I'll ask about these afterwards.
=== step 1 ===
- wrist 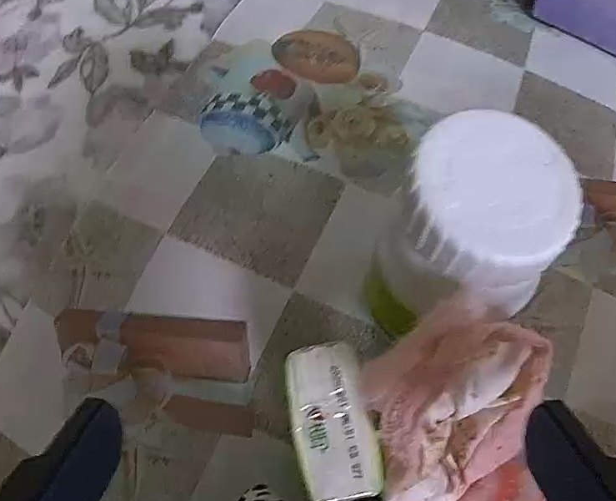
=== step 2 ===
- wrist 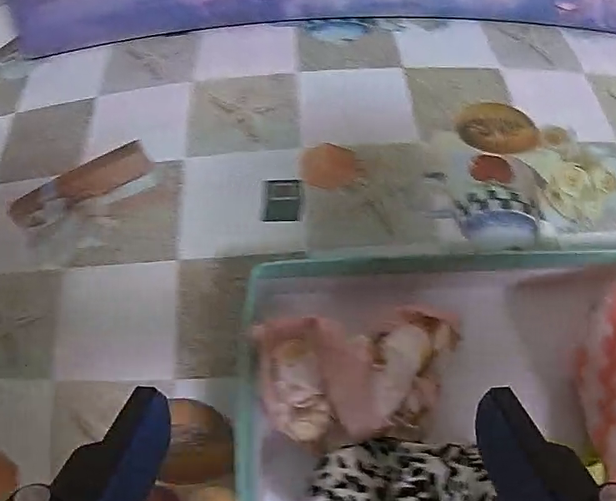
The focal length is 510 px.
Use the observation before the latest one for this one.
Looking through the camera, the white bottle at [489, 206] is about 13 centimetres away.
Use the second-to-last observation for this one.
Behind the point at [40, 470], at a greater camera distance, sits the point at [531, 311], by 14 centimetres.
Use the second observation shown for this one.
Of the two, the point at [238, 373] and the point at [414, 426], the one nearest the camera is the point at [414, 426].
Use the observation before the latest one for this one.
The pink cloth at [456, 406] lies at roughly 14 centimetres from the camera.
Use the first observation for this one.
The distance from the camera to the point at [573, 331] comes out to 21 centimetres.
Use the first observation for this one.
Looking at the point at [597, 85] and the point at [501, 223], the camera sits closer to the point at [501, 223].
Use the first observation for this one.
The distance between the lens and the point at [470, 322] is 13 centimetres.
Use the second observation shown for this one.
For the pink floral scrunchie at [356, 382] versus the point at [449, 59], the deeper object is the point at [449, 59].
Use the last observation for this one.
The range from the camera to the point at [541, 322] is 23 centimetres.
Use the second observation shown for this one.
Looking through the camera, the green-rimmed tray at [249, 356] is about 20 centimetres away.
